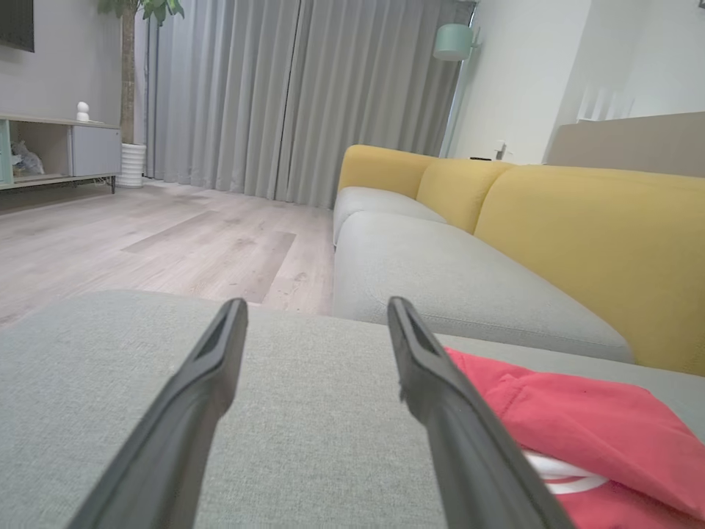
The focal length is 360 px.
Measured from the camera, the garment at (609, 434) is 0.28 m away.
In this image, the depth of the yellow backrest at (638, 242) is roughly 0.83 m.
The straight-line distance between the surface at (192, 306) and the garment at (609, 434) is 0.44 m.
Along the viewing axis, the surface at (564, 190) lies beyond the surface at (192, 306) by 0.71 m.
